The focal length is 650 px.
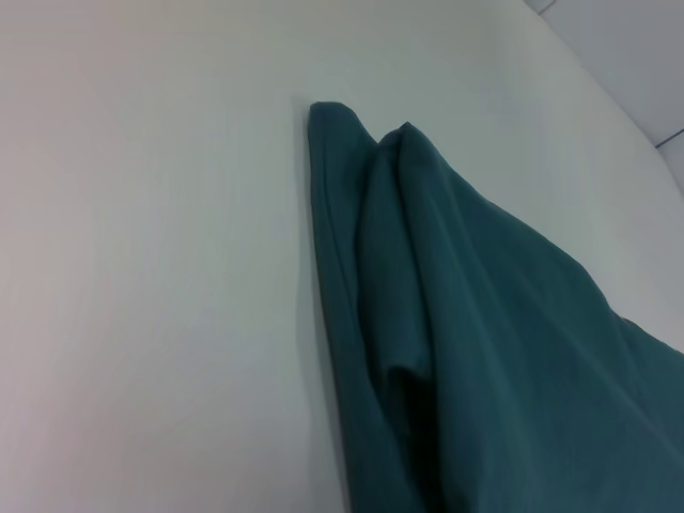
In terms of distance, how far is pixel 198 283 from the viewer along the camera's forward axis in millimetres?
211

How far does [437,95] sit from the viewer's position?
0.47 meters

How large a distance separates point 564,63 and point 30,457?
37.69 inches

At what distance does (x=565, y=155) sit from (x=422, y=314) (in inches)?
18.44

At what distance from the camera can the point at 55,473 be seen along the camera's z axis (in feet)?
0.50

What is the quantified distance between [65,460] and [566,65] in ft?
3.11

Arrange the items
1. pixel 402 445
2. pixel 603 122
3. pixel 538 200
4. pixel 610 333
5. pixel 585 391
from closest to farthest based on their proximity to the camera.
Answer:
pixel 402 445
pixel 585 391
pixel 610 333
pixel 538 200
pixel 603 122

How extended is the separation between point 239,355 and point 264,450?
0.100 ft

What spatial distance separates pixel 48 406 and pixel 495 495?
145mm

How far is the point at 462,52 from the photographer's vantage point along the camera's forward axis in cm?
57.5

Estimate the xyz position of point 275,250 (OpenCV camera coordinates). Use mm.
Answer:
(-22, -4, 247)

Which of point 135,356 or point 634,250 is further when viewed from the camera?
point 634,250

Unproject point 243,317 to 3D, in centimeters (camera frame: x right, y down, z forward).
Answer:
(-3.0, 1.9, 21.7)

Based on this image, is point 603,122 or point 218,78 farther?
point 603,122

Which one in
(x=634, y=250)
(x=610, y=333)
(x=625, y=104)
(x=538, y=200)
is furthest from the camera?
(x=625, y=104)

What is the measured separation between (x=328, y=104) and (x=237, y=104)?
0.06m

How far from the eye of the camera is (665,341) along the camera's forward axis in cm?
55.8

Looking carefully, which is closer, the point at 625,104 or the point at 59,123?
the point at 59,123

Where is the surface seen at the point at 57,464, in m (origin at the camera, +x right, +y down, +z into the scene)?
(-0.065, 0.047, 0.153)

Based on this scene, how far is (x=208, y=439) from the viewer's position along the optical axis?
18.5 centimetres

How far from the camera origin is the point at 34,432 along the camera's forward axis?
153mm

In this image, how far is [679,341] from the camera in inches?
23.31

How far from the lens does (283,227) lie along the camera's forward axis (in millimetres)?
258
